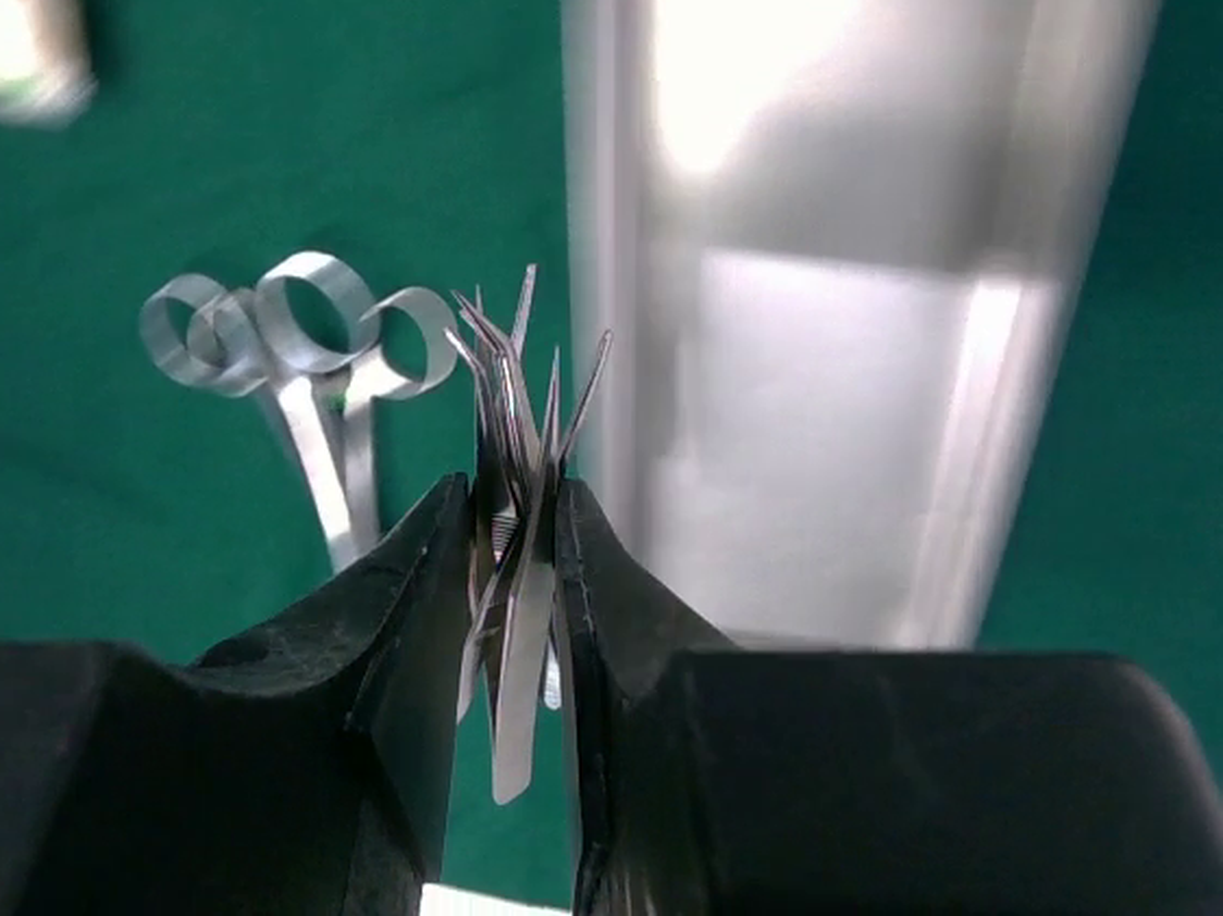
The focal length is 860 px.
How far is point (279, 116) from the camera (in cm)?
20.5
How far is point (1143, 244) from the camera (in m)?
0.17
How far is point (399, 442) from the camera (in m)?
0.25
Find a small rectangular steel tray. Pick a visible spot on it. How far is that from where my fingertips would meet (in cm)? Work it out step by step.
Where the fingertips would meet: at (513, 495), depth: about 14.9 cm
Small rectangular steel tray: at (847, 105), depth: about 17.5 cm
Forward = object depth - fingertip depth = 17.5 - 14.9 = 2.6 cm
Right of the fingertips: about 6.8 cm
Down from the fingertips: about -7.7 cm
Distance = sqrt(forward^2 + right^2 + down^2) = sqrt(2.6^2 + 6.8^2 + (-7.7)^2) = 10.6 cm
